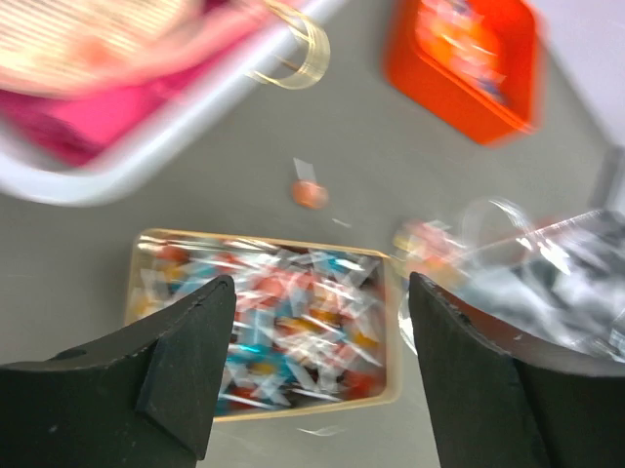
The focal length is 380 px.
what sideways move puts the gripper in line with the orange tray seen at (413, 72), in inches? right by 3.8
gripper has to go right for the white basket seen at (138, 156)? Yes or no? no
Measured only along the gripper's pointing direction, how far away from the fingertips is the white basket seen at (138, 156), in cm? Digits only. 6.6
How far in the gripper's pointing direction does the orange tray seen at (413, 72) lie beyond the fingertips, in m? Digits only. 0.308
